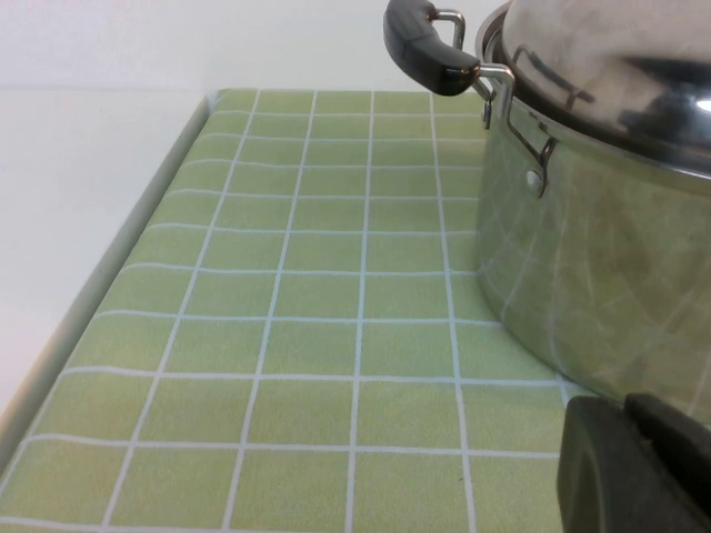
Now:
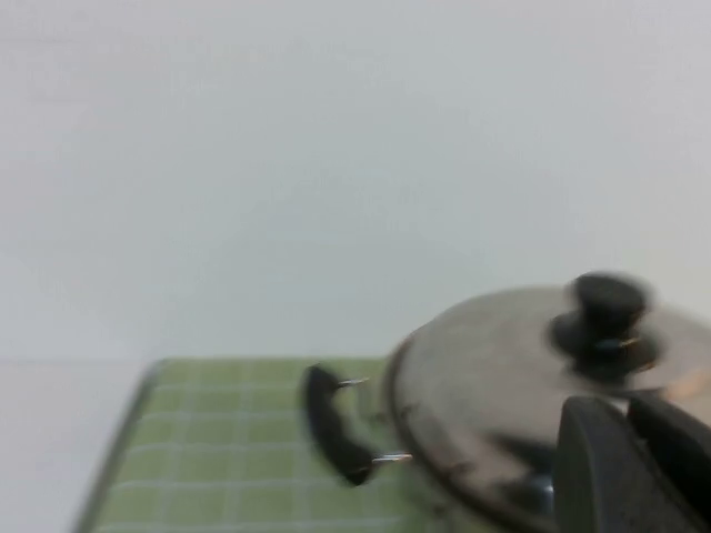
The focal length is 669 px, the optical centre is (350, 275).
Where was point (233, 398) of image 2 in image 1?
[298, 124]
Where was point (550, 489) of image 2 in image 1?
[700, 109]
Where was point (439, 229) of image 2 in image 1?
out of view
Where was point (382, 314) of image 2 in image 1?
[471, 33]
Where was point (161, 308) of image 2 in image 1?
[218, 20]
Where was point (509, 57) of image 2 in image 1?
out of view
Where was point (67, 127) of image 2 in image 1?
out of view
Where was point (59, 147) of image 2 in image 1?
out of view
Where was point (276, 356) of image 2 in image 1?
[345, 88]
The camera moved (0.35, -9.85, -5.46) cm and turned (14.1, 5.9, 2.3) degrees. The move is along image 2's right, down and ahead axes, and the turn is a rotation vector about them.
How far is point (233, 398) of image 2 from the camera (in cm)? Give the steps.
Match in image 1: (298, 124)
Lens distortion: small
With the camera's turn undone = (298, 124) rotated by (-14.1, -5.9, -2.3) degrees = (227, 294)
Shift in y = 294 - 398 = -104 px
Pixels from centre = 294 - 275 = 19 px
Depth = (focal length * move down - pixels from centre * move ahead) / shift = (669 * (-9.85) - 19 * (-5.46)) / (-104) = (-6589.65 - (-103.74)) / (-104) = -6485.91 / (-104) = 62.4 cm
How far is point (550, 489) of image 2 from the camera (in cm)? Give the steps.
Match in image 1: (700, 109)
Lens distortion: small
With the camera's turn undone = (700, 109) rotated by (-14.1, -5.9, -2.3) degrees = (604, 269)
Shift in y = 269 - 489 = -220 px
Pixels from centre = 269 - 275 = -6 px
Depth = (focal length * move down - pixels from centre * move ahead) / shift = (669 * (-9.85) - (-6) * (-5.46)) / (-220) = (-6589.65 - 32.76) / (-220) = -6622.41 / (-220) = 30.1 cm
